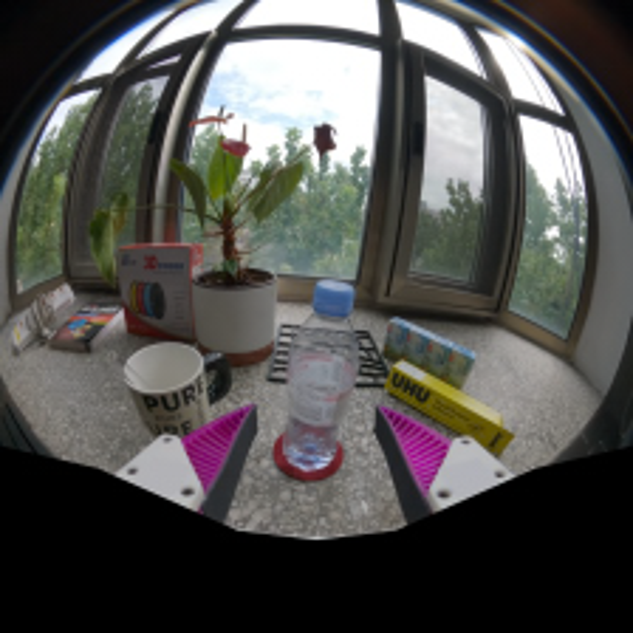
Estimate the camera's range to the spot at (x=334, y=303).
That's 18.1 centimetres.
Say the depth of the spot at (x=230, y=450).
It's about 9.5 centimetres away.
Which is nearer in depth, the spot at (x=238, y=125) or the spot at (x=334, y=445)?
The spot at (x=334, y=445) is closer to the camera.
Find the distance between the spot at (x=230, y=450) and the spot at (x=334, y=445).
Roughly 17.9 centimetres in a straight line.
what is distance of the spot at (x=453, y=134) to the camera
It's 61.8 centimetres away.
